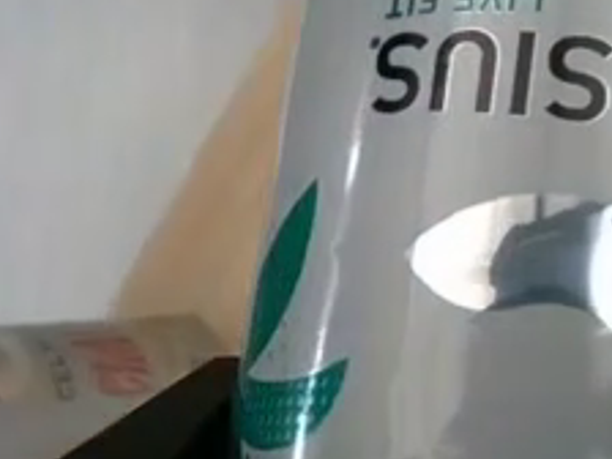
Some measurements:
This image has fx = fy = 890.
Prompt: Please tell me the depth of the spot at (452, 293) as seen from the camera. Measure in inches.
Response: I'd say 2.6 in.

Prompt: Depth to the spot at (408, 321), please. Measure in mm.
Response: I'd estimate 68 mm.

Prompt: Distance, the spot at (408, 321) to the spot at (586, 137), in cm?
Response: The distance is about 1.9 cm.

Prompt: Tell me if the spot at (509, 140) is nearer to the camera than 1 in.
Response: No.

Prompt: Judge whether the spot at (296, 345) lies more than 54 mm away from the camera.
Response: Yes.

